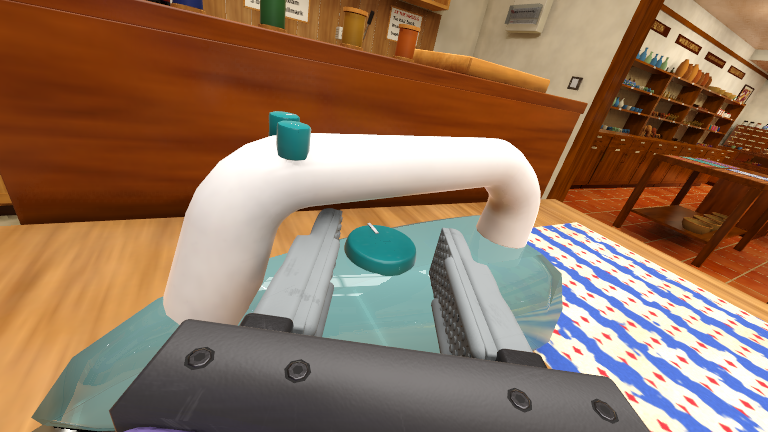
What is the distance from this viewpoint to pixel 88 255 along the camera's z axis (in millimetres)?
230

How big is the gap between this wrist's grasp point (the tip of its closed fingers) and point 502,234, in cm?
9.6

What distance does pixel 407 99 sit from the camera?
380 mm

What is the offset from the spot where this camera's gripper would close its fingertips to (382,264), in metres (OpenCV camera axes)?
(-0.003, 0.011, 0.001)

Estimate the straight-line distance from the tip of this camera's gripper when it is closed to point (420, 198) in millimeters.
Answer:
328

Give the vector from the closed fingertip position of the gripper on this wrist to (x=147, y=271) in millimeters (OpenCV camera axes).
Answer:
(-181, 28, 74)

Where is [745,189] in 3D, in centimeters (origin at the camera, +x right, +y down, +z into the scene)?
(448.6, -32.9, 372.5)

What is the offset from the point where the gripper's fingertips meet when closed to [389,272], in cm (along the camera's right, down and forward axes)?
(0.1, 1.6, 0.2)

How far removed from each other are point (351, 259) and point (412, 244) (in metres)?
0.037

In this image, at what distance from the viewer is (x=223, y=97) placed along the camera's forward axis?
29.0cm

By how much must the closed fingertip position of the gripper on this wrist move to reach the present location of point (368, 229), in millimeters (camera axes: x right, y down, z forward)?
(-11, -6, 27)

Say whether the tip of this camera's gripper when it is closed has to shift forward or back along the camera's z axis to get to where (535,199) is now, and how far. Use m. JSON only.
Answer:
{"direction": "forward", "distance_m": 0.042}

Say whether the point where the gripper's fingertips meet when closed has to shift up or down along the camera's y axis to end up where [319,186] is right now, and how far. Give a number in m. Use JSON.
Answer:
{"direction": "up", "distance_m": 0.025}

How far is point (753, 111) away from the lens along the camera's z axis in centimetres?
681.1

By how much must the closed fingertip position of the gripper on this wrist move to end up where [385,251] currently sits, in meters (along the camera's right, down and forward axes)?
(-0.001, 0.006, 0.009)

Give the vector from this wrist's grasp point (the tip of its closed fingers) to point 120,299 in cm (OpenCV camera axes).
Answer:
(-17.8, 4.2, 4.8)

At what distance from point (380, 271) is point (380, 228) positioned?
0.036 meters

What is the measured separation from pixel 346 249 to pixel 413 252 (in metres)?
0.037

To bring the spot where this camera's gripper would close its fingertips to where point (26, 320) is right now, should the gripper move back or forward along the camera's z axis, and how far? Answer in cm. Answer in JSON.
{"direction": "forward", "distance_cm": 2.3}

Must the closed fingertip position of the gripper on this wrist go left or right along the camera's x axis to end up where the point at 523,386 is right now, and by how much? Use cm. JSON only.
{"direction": "right", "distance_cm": 2.7}
